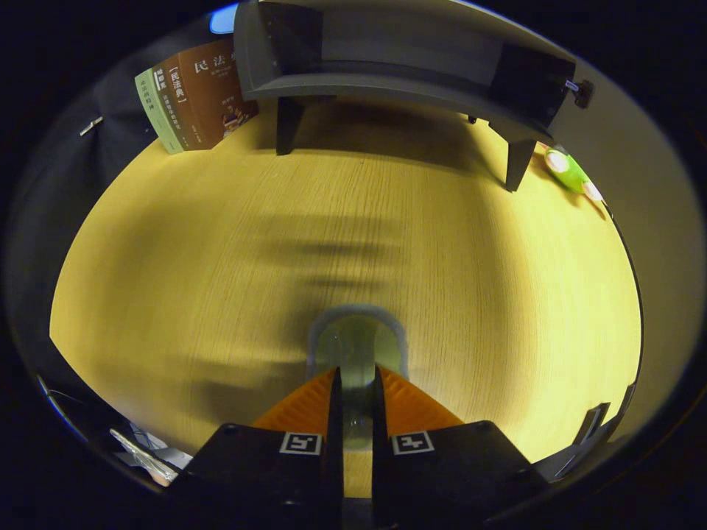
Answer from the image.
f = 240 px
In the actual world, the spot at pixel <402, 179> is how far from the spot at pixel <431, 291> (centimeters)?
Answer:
Straight line: 15.7 centimeters.
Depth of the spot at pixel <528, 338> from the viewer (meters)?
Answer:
0.184 meters or so.
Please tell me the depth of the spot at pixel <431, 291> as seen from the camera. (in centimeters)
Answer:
The spot at pixel <431, 291> sits about 20.7 centimeters away.
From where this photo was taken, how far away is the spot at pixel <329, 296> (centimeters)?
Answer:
I'd say 20.3 centimeters.
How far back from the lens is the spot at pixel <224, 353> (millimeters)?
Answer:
The camera is 177 millimeters from the spot at pixel <224, 353>.
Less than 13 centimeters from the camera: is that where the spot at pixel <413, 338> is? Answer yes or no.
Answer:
no
